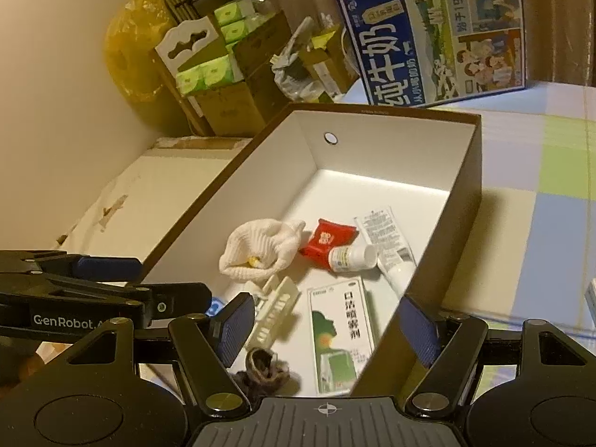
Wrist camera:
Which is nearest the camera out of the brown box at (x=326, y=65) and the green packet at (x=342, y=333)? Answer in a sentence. Of the brown box at (x=326, y=65) and the green packet at (x=342, y=333), the lower depth value goes to the green packet.
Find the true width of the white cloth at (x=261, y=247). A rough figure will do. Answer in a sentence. The width across the white cloth at (x=261, y=247) works out to 8 centimetres.
